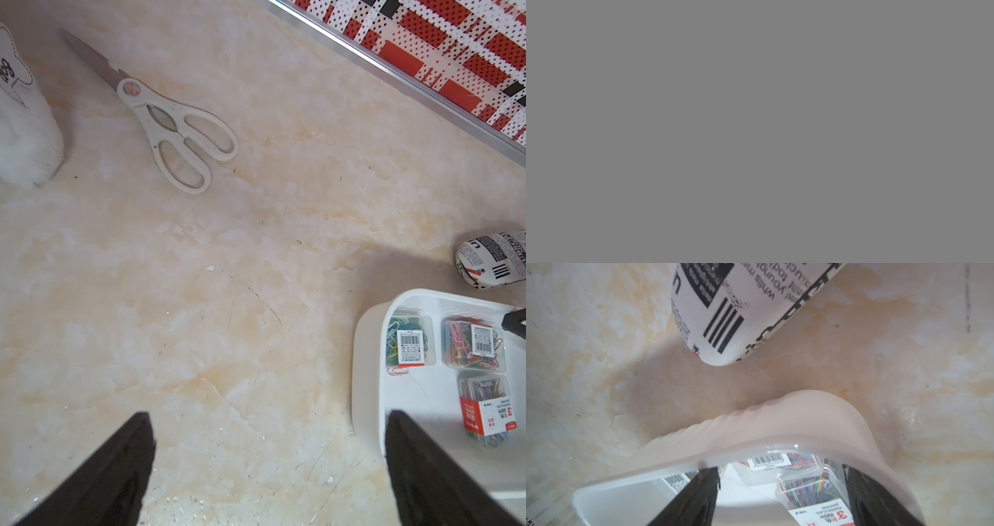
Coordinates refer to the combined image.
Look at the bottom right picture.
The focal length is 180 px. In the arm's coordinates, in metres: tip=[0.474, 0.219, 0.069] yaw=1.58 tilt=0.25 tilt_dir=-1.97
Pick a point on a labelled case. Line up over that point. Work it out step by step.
Labelled case: at (817, 498)
Spot straight below the gripper: (797, 415)
Error right in the picture ≈ 0.020 m
Error up in the picture ≈ -0.066 m
Picture right, in the arm's axes = (cos(yaw), sin(yaw)) = (cos(1.58), sin(1.58)) = (-0.009, 1.000)
Picture up, in the arm's axes = (-sin(yaw), cos(yaw)) = (-1.000, -0.009)
Move = error right × picture right + error up × picture up = 0.020 × (-0.009, 1.000) + (-0.066) × (-1.000, -0.009) = (0.066, 0.021) m
Target = tip + move = (0.474, 0.219) + (0.066, 0.021) = (0.540, 0.240) m
Length of the move = √(0.066² + 0.021²) = 0.069 m
Lined up before the move (within 0.02 m)? 0.069 ≥ 0.02, so no
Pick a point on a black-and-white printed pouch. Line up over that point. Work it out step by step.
Black-and-white printed pouch: at (757, 286)
Spot straight below the gripper: (797, 415)
Error right in the picture ≈ -0.015 m
Error up in the picture ≈ 0.087 m
Picture right, in the arm's axes = (cos(yaw), sin(yaw)) = (cos(1.58), sin(1.58)) = (-0.009, 1.000)
Picture up, in the arm's axes = (-sin(yaw), cos(yaw)) = (-1.000, -0.009)
Move = error right × picture right + error up × picture up = -0.015 × (-0.009, 1.000) + 0.087 × (-1.000, -0.009) = (-0.087, -0.016) m
Target = tip + move = (0.474, 0.219) + (-0.087, -0.016) = (0.387, 0.203) m
Length of the move = √((-0.087)² + (-0.016)²) = 0.088 m
Lined up before the move (within 0.02 m)? 0.088 ≥ 0.02, so no
